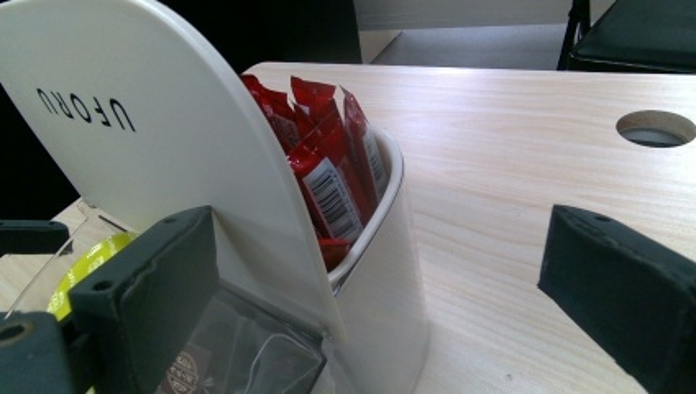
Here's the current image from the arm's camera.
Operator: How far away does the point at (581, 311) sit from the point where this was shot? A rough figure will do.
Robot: roughly 0.08 m
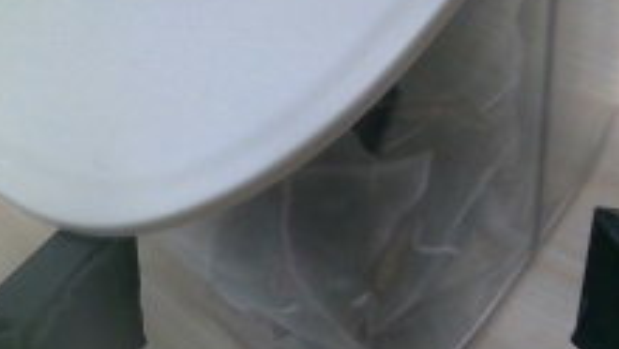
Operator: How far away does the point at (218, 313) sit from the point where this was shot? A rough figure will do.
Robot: roughly 0.20 m
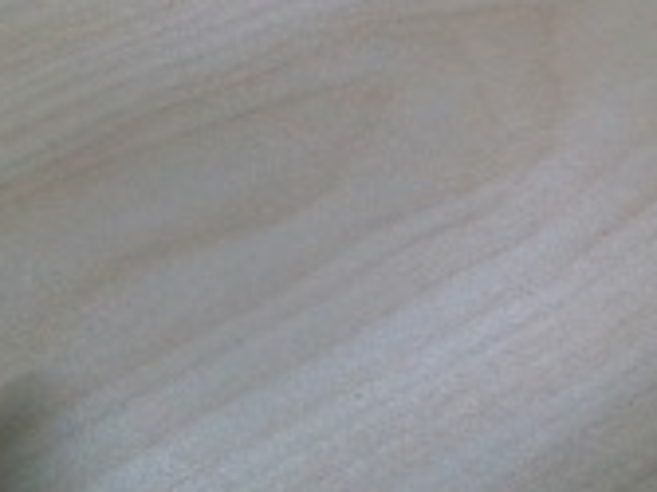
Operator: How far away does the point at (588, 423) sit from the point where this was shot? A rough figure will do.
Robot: roughly 0.10 m
